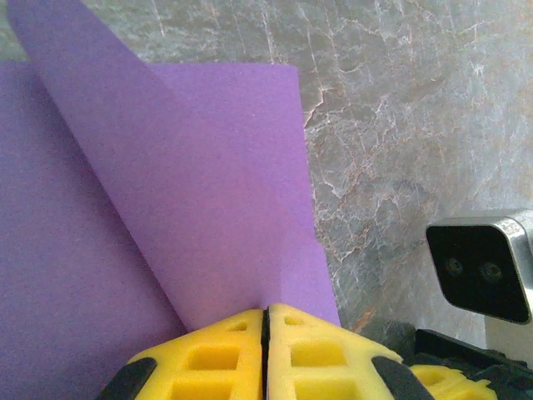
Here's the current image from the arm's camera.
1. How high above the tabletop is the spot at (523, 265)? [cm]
Approximately 5.1 centimeters
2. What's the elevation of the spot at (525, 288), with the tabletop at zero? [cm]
Approximately 5.2 centimeters
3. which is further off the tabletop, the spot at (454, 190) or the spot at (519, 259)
The spot at (519, 259)
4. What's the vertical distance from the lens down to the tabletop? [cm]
Approximately 7.5 centimeters
